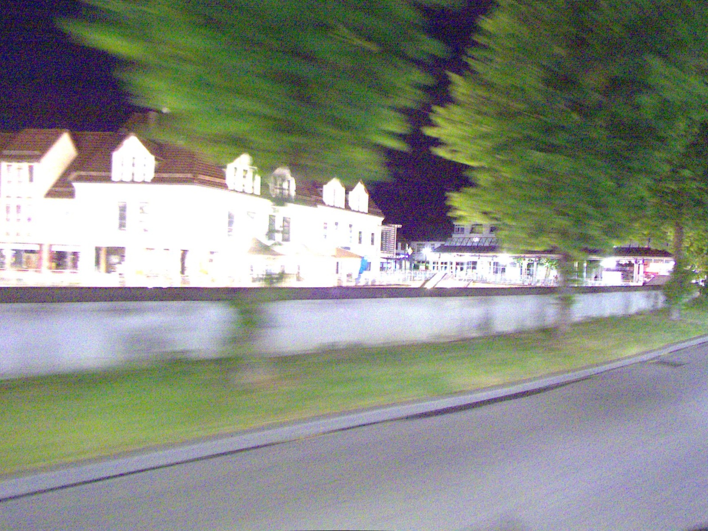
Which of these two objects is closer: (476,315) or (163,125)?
(163,125)

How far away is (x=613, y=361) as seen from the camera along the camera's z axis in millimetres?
7549

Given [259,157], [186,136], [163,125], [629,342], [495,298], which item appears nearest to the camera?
[163,125]

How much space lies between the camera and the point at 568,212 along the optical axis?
25.1ft

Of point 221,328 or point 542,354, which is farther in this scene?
point 542,354

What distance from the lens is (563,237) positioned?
827cm

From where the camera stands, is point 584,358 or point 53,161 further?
point 53,161

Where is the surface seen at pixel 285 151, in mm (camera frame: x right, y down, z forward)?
(-790, -1255, 4964)

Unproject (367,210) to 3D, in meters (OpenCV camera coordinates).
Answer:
(1.47, -5.82, 48.46)

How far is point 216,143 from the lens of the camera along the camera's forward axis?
506 centimetres

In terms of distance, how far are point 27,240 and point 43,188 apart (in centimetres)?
770

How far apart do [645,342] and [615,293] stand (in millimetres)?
6546

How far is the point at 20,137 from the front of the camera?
3268 centimetres

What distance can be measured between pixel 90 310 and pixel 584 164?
771 centimetres

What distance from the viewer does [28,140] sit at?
106 feet

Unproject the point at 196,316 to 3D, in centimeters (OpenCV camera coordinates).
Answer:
(-230, 72, 629)

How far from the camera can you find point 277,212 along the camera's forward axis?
5.16 meters

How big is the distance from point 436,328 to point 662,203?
9.73 metres

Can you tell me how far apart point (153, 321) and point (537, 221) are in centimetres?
797

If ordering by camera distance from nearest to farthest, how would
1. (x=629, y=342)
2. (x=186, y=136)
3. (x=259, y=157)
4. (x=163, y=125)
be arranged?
(x=163, y=125) < (x=186, y=136) < (x=259, y=157) < (x=629, y=342)

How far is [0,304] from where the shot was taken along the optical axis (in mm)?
5034

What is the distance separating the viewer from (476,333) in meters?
9.19

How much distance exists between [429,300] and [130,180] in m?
29.0
